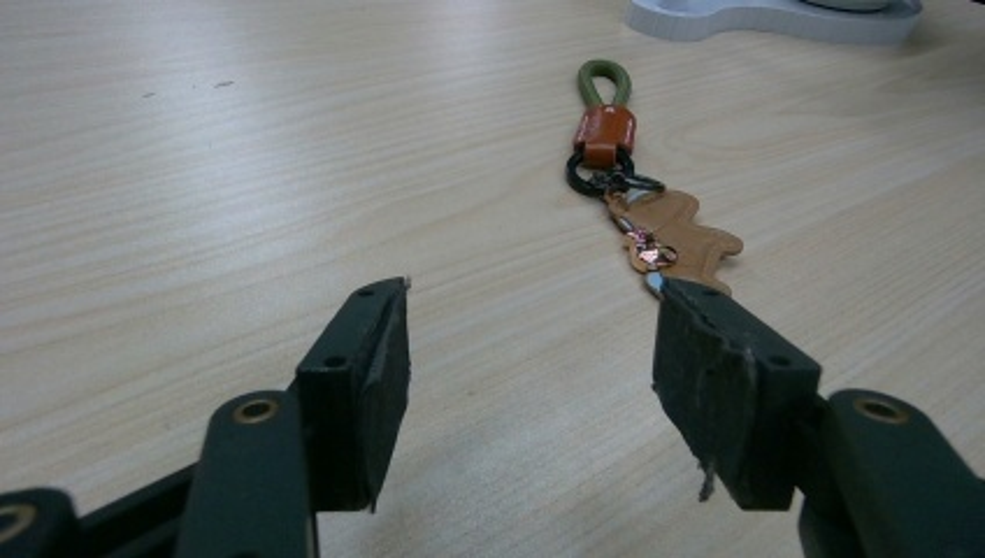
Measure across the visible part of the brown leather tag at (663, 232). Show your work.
True span ≈ 4.4 cm
Edges: (614, 219), (739, 252)
Apparent span = √((739 - 614)² + (252 - 219)²) = 129 px
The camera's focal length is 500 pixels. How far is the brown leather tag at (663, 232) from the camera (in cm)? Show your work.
Depth = focal length × true span / apparent span = 500 × 4.4 / 129 = 17.1 cm
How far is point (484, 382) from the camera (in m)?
0.14
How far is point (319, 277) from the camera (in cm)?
16.0
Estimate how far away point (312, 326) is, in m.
0.15
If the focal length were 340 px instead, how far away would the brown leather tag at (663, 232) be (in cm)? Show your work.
Depth = focal length × true span / apparent span = 340 × 4.4 / 129 = 11.6 cm
